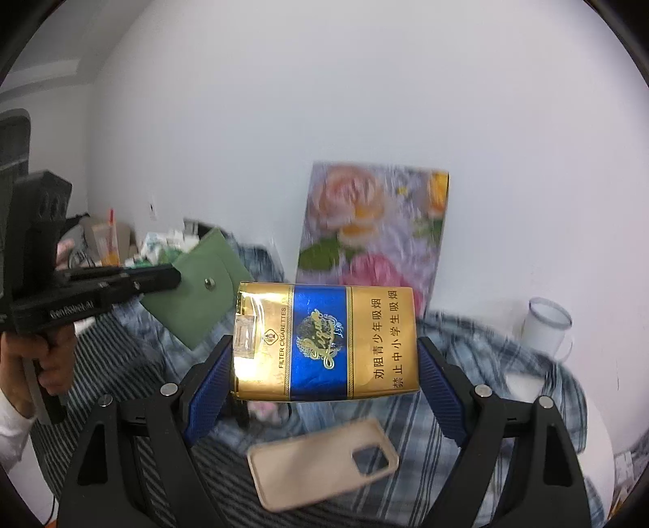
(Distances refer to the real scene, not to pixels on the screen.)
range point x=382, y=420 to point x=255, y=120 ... 711 mm
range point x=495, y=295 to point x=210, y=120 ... 929 mm
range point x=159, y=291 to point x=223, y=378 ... 113 mm
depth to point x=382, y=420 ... 269 mm
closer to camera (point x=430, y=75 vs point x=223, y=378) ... Point x=223, y=378
